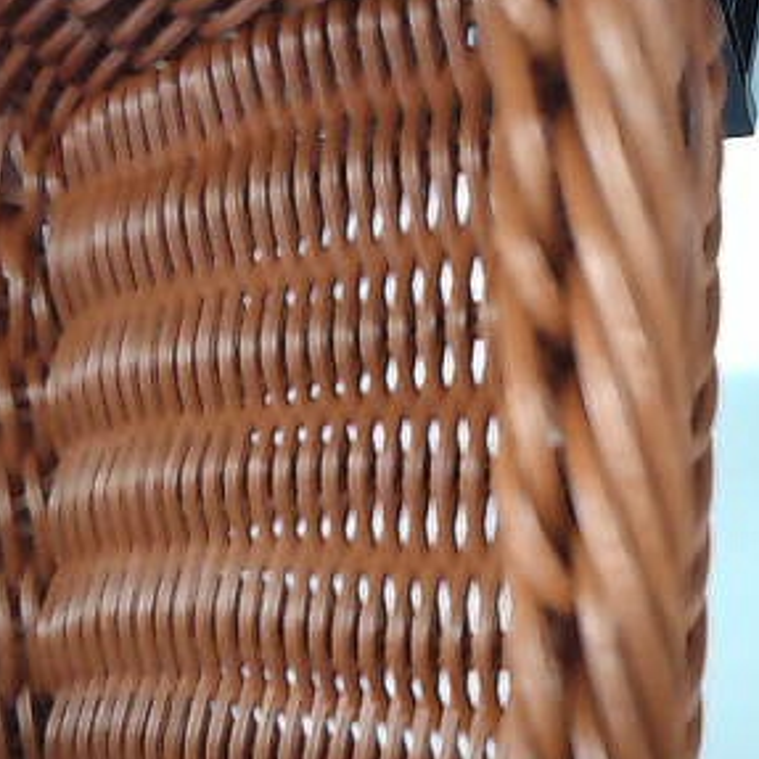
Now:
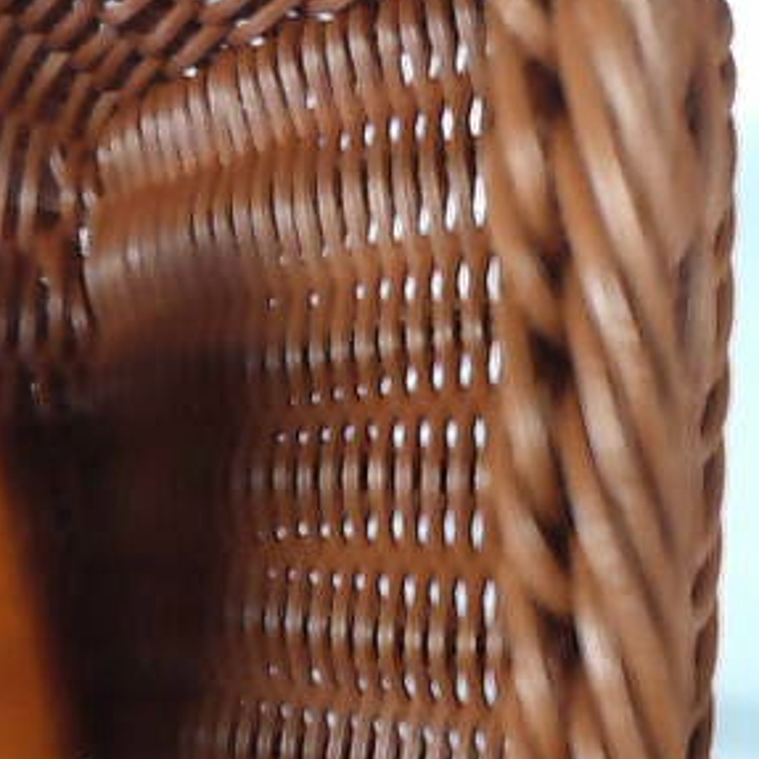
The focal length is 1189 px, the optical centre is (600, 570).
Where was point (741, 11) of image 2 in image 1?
hidden
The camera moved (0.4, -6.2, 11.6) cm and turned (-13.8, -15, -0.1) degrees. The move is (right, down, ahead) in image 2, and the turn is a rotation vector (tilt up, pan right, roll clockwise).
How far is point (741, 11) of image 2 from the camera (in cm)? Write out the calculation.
Same point in image 1: hidden, so can't triangulate
Estimated depth ≈ 37.3 cm
